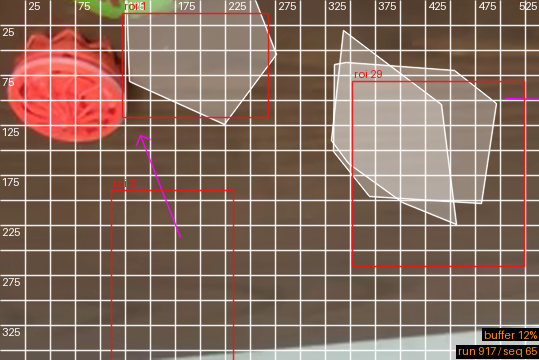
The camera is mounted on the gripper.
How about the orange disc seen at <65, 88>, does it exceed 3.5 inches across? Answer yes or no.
No
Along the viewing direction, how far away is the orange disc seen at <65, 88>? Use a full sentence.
The orange disc seen at <65, 88> sits 11.8 inches from the camera.
